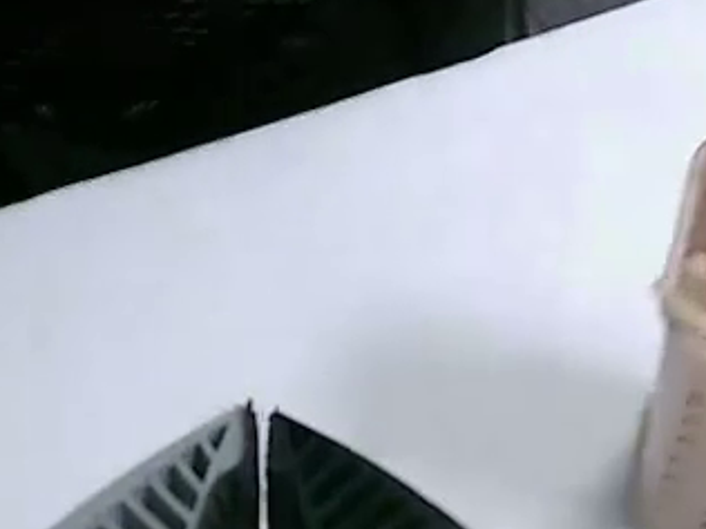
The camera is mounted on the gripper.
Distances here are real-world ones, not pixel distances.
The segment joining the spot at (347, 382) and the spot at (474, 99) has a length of 16 cm.
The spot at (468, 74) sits 50 cm from the camera.
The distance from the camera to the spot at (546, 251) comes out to 44 cm.
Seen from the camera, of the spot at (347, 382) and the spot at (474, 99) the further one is the spot at (474, 99).
